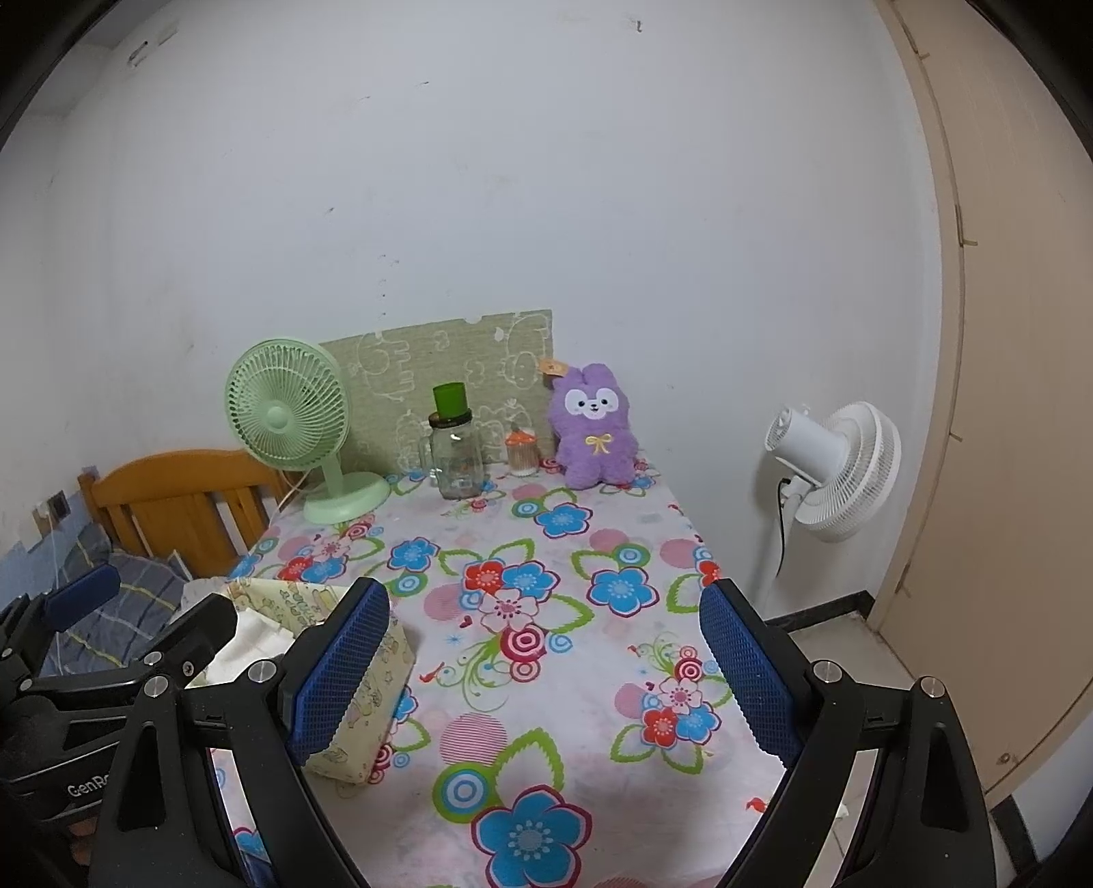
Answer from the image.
If this photo were printed on thin paper and held up to a light, would the plush rabbit look to the left or right of the white floor fan when seen from the front?
a: left
b: right
-> a
To shift the view from the white floor fan toward the plush rabbit, should the camera pan right or left?
a: right
b: left
-> b
Which side of the frame, right or left, is free of the fabric box at x=363, y=718?
a: right
b: left
-> a
